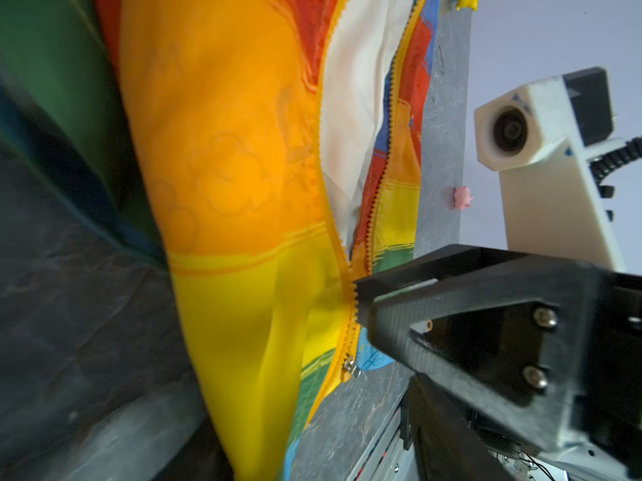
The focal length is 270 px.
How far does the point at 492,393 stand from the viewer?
9.7 centimetres

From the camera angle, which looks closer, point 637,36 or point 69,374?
point 69,374

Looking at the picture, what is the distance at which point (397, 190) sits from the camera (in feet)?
0.69

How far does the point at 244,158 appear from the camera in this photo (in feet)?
0.23

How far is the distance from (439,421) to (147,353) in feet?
0.33

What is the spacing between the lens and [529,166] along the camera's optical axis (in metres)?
0.12

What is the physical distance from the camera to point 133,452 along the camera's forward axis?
0.10m

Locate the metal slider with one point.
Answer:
(349, 369)

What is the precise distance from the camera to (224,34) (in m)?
0.06

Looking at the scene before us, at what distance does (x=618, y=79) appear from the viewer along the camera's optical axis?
0.47 metres

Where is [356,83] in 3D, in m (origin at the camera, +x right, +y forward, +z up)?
(0.018, 0.134, 0.073)

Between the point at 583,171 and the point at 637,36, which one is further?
the point at 637,36

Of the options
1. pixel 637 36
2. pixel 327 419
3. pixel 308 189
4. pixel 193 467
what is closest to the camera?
pixel 193 467

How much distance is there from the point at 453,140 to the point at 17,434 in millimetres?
559

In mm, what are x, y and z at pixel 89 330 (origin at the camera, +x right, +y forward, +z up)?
(-72, 87, -26)

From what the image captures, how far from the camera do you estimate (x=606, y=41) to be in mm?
476

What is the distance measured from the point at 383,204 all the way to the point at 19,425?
186 millimetres

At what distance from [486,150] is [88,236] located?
0.565 ft
